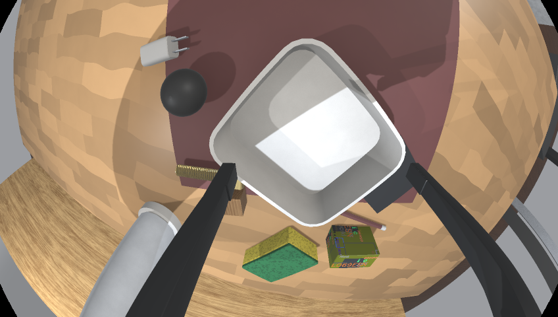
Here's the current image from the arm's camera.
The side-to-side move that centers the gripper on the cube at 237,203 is 7.7 cm left.
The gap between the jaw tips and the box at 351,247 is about 19.8 cm.
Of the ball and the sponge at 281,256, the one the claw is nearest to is the ball.
